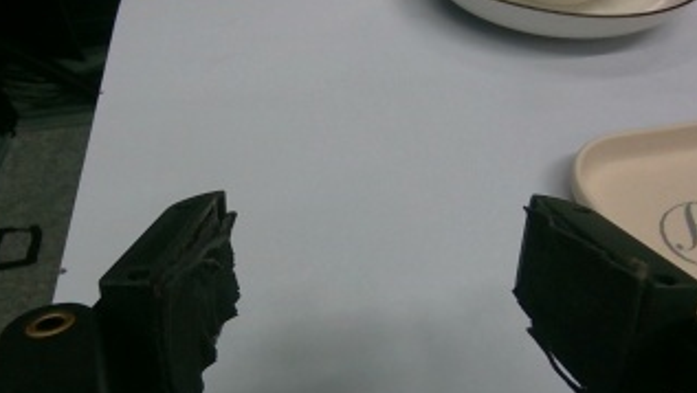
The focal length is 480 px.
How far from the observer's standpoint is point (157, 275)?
68 millimetres

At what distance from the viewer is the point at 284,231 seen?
0.20 meters

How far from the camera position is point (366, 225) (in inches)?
8.02

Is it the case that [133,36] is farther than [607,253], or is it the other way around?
[133,36]

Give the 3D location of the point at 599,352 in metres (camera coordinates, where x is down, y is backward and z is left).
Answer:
(0.025, -0.078, -0.041)

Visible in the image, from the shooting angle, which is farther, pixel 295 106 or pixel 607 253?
pixel 295 106

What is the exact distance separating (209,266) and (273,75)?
21.5cm

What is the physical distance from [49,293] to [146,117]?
826 mm

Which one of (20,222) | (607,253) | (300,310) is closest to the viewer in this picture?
(607,253)

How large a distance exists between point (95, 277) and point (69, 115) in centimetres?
129.5

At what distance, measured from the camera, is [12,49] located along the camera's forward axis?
1116 millimetres

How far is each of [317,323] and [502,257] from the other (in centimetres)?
7.9

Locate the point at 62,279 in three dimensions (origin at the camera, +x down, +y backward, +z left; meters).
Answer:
(0.033, -0.184, 0.113)

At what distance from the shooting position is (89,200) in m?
0.21

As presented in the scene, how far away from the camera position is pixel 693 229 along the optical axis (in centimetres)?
20.0

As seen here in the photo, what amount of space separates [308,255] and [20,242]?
1.04 m

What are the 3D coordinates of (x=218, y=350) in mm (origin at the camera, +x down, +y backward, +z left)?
(54, -164, 45)

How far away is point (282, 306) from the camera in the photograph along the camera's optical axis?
177mm

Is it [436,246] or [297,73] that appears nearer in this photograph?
[436,246]

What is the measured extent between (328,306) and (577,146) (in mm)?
152

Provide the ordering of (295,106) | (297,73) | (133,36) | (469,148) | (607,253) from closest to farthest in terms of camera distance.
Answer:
(607,253) < (469,148) < (295,106) < (297,73) < (133,36)

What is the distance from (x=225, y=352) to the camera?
0.537 feet

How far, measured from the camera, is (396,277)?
18.6 cm
